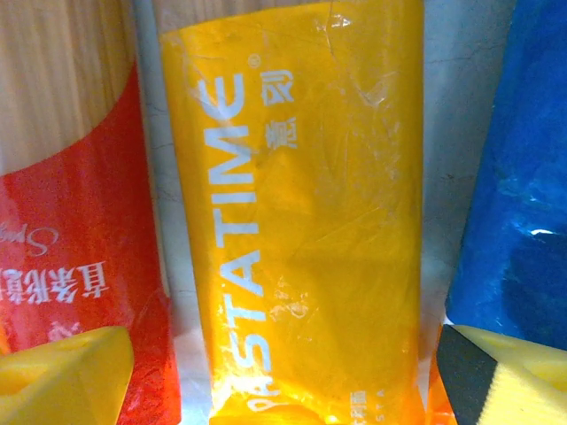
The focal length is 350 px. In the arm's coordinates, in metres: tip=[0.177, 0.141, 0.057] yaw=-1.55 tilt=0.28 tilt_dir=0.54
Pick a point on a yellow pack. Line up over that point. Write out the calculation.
Yellow pack: pixel (294, 101)
Where the gripper would land: (292, 312)
Gap right in the picture ≈ 0.000 m
Gap up in the picture ≈ 0.064 m
Picture right, in the arm's axes = (cos(yaw), sin(yaw)) = (cos(-1.55), sin(-1.55)) = (0.021, -1.000)
Picture up, in the arm's axes = (-sin(yaw), cos(yaw)) = (1.000, 0.021)
Move = gap right × picture right + gap up × picture up = 0.000 × (0.021, -1.000) + 0.064 × (1.000, 0.021) = (0.064, 0.001) m
Target = tip + move = (0.177, 0.141) + (0.064, 0.001) = (0.241, 0.142) m
Distance to move = √(0.064² + 0.001²) = 0.064 m
Lined up before moving (within 0.02 m)? 0.064 ≥ 0.02, so no
